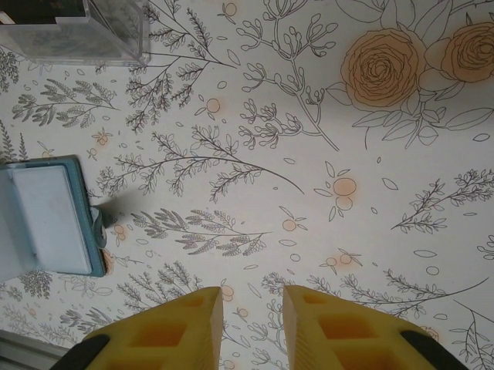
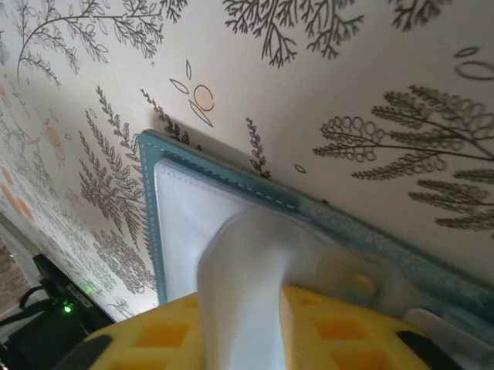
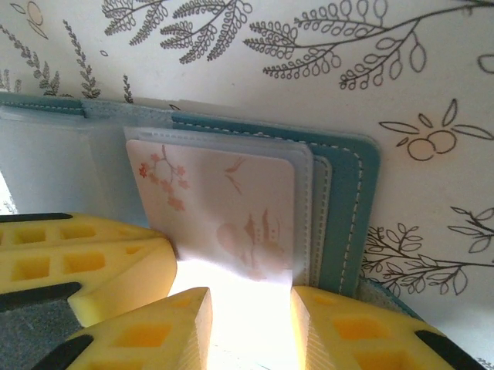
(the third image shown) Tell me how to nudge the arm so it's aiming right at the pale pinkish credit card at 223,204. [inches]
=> 0.3 in left / 1.1 in up
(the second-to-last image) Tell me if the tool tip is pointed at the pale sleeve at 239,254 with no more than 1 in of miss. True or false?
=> true
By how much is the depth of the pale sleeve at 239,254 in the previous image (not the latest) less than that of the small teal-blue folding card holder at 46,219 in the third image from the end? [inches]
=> 6.4 in
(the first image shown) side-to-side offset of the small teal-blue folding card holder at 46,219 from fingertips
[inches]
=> 6.9 in left
